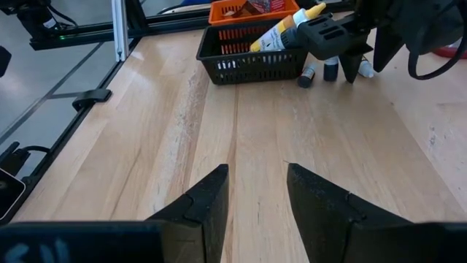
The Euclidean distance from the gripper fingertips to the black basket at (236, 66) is 9.8 inches.
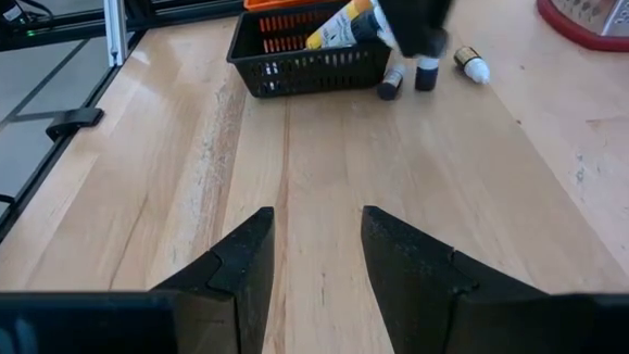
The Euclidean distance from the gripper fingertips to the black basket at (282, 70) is 9.8 inches.
